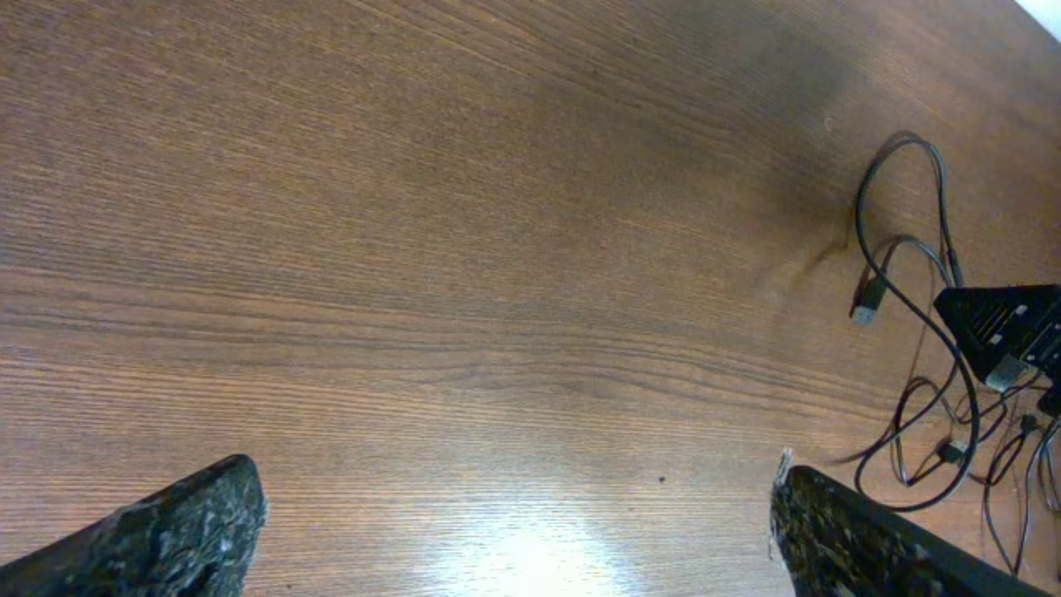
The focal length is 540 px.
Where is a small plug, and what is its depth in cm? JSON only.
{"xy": [871, 297], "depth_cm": 44.3}
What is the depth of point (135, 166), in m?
0.21
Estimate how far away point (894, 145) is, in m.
0.45
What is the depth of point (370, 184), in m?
0.26
